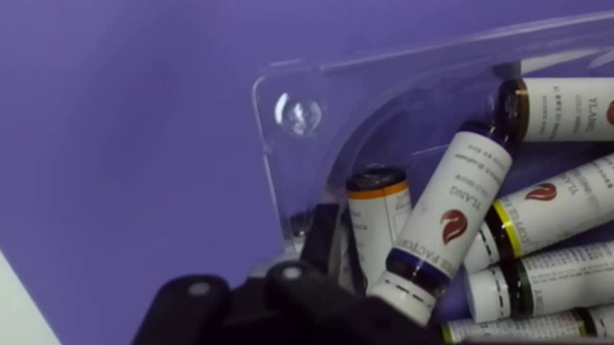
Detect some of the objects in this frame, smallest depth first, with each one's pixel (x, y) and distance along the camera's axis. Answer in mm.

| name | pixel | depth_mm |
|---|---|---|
| small labeled bottle | [436, 237] | 173 |
| small labeled bottle | [379, 203] | 188 |

